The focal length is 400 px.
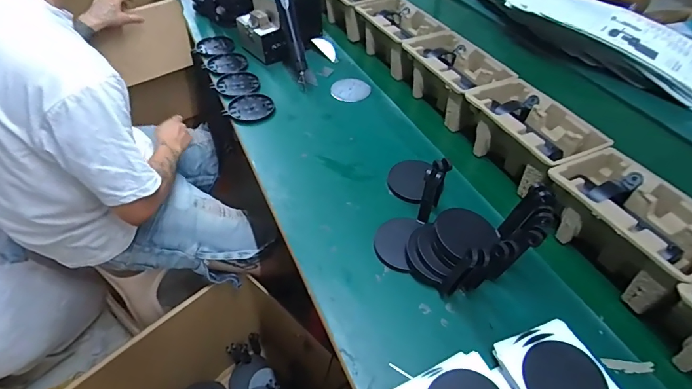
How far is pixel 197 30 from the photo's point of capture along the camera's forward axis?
3.845 feet

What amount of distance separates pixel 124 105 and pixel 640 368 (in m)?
0.843

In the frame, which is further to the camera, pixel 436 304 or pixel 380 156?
pixel 380 156

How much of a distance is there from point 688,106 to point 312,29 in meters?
0.931

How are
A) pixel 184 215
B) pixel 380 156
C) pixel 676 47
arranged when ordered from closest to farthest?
pixel 380 156, pixel 184 215, pixel 676 47

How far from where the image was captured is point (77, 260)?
2.838 ft

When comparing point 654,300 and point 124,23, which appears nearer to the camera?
point 654,300

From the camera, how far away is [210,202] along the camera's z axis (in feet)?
3.103

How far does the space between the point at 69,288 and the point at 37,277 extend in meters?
0.081

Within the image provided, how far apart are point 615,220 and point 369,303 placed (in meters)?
0.354

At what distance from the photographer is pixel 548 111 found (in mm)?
747

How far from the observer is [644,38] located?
1.017 metres

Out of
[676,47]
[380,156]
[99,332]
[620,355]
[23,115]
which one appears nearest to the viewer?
[620,355]

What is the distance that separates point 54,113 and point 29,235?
1.081 ft

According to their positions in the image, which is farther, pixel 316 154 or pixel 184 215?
pixel 184 215

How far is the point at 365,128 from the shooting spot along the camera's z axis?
836 millimetres

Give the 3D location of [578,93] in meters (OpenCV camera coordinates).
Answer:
(0.657, -0.287, 1.124)

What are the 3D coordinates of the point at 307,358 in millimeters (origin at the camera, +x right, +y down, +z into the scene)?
(-91, 392, 947)

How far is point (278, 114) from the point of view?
866mm

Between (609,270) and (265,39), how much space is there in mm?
852

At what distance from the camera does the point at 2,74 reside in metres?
0.564

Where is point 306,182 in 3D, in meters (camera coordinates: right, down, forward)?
(-0.072, -0.022, 0.725)

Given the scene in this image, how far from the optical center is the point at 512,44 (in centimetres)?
123.0
